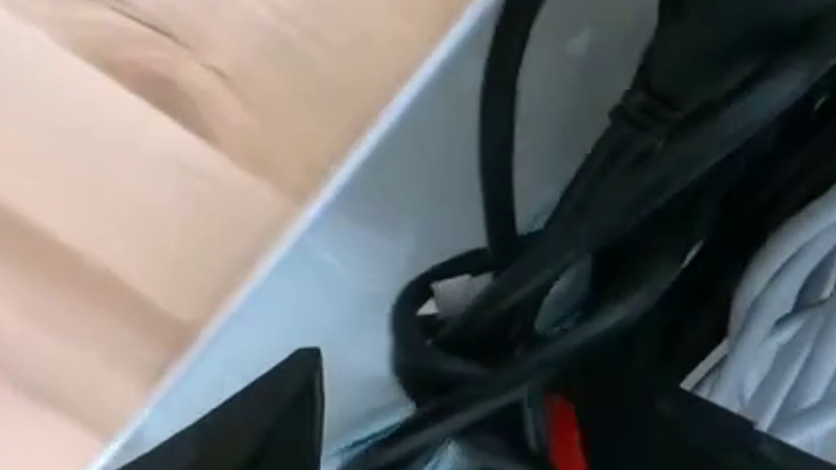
Input: How far from the tips of my gripper is the bin at (363, 237)? Use a full sentence.
Output: From the end effector fingertips to the bin at (363, 237) it is 0.048 m.
